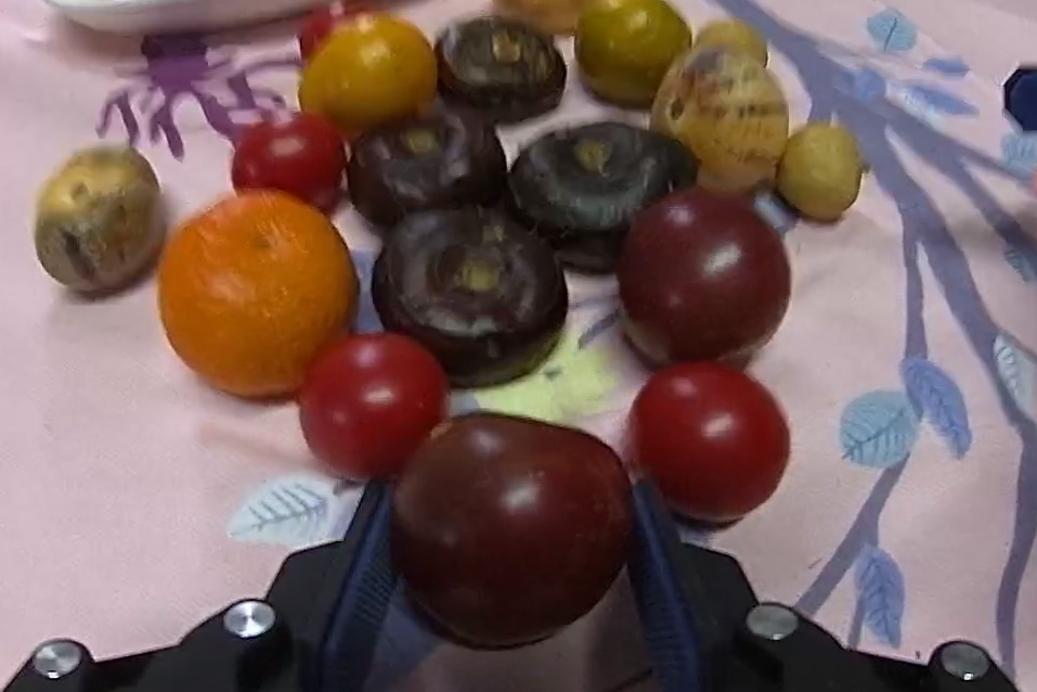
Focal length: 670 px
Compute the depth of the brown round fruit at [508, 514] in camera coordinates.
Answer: 9.4cm
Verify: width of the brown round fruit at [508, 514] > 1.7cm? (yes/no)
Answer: Yes
